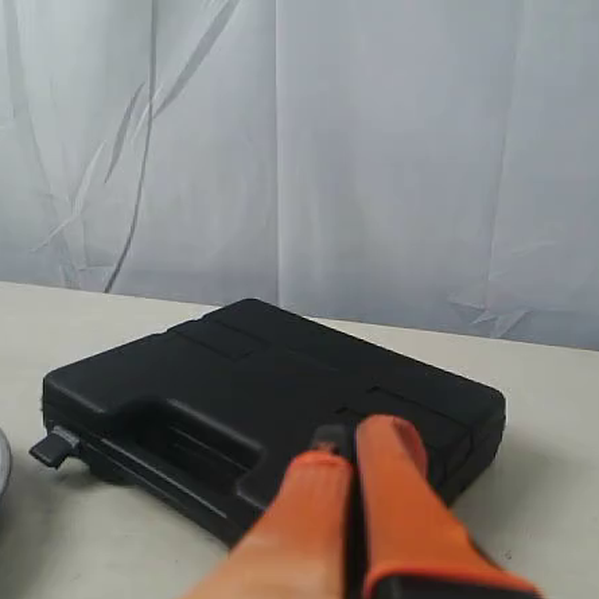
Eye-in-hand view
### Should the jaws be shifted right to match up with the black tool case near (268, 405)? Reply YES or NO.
NO

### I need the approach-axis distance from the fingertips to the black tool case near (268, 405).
Roughly 0.277 meters ahead of the tips.

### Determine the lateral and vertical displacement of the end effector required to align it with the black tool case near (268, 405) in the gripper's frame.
Move the gripper 0.055 meters left and 0.144 meters down.

